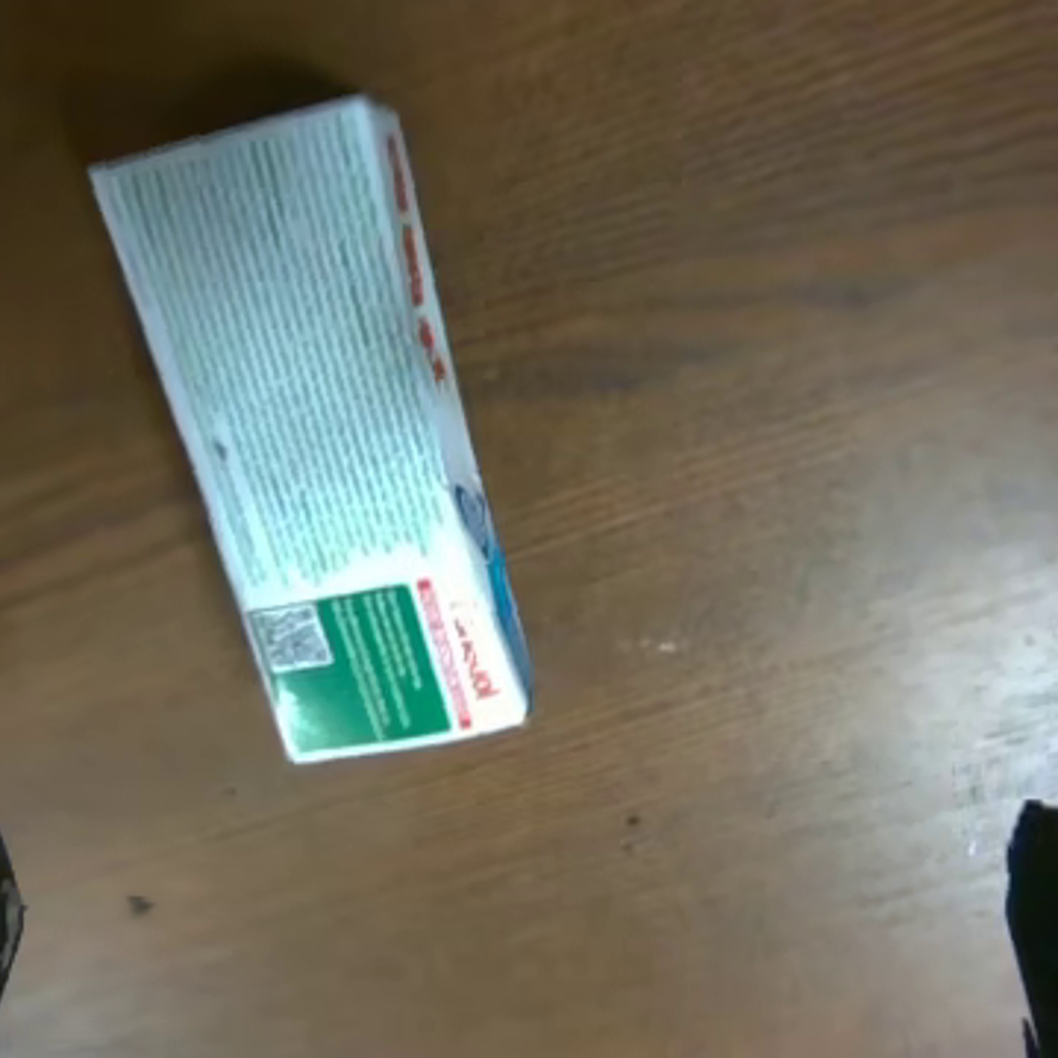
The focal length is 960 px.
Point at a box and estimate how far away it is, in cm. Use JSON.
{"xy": [324, 427], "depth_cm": 17.3}
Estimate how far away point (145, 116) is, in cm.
18.8
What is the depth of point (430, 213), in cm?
19.2
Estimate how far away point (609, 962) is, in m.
0.24
